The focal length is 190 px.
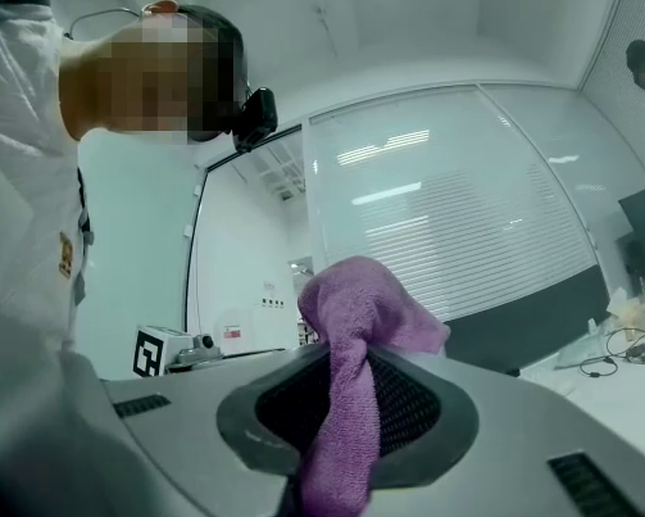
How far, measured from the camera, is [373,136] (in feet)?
3.141

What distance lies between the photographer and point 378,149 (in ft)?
3.012

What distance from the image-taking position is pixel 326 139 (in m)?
1.075

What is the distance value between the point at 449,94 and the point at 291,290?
293.9cm

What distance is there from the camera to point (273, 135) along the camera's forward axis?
1225 millimetres

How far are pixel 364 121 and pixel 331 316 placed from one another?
1293 mm

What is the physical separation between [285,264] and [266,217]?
2.505 ft

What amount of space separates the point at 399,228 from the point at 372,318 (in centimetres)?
72.7

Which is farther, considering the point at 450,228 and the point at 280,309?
the point at 280,309

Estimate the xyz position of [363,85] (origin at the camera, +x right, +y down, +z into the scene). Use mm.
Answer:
(265, -1263, 1091)

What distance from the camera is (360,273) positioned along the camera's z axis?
129 millimetres

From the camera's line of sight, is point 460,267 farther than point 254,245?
No

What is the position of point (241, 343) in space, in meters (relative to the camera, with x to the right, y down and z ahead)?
(-0.675, 0.697, 1.510)

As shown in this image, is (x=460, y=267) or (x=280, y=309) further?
(x=280, y=309)

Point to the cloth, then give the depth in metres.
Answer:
[353, 393], 0.091 metres

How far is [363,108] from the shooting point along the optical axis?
1.064 m

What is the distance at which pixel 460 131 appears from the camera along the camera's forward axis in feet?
2.539

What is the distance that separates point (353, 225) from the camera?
2.754 feet
